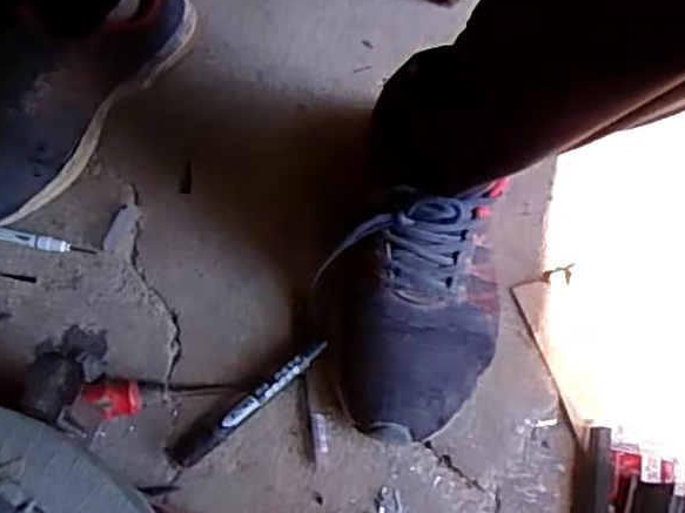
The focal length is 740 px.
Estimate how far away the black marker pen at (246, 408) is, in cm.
50.8
